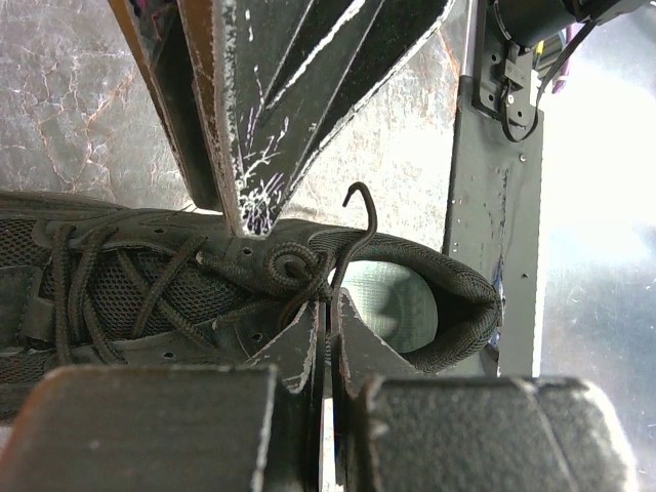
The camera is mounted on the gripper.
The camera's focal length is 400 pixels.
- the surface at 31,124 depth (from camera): 0.196 m
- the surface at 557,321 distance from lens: 0.387 m
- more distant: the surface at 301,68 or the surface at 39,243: the surface at 39,243
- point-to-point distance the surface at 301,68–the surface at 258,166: 0.024 m
